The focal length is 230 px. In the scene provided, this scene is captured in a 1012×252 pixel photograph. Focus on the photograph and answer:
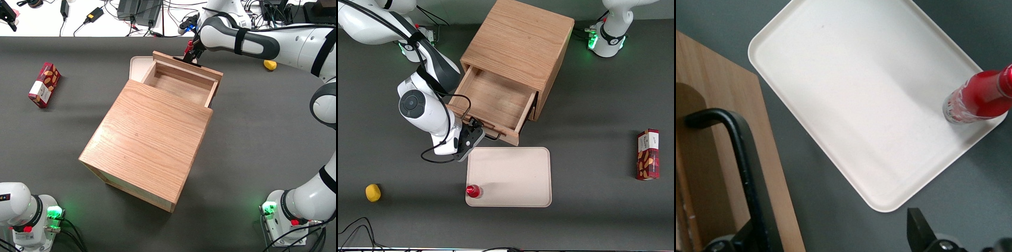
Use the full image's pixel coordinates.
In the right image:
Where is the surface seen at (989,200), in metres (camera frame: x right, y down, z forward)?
(0.224, 0.114, 0.338)

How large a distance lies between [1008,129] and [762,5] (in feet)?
1.525

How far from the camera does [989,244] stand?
0.336m

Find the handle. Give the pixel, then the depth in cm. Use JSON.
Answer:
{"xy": [748, 168], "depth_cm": 12.0}

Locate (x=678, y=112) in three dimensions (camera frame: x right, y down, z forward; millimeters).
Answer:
(-97, -8, 137)

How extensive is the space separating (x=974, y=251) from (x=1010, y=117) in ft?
0.705

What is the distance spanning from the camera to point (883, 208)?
36.6 centimetres

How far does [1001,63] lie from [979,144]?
128 mm

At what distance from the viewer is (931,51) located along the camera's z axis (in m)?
0.363

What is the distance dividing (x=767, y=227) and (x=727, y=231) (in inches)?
1.83

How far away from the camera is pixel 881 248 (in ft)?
1.207

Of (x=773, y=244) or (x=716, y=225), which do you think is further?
(x=716, y=225)

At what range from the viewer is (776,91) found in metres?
0.406

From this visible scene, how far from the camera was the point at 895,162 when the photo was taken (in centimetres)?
36.7

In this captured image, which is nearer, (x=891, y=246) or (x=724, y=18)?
(x=891, y=246)

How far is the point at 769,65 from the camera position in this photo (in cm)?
41.6

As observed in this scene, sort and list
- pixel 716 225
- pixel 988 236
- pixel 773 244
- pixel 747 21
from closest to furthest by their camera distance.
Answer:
pixel 773 244 → pixel 716 225 → pixel 988 236 → pixel 747 21

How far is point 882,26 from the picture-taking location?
381 mm
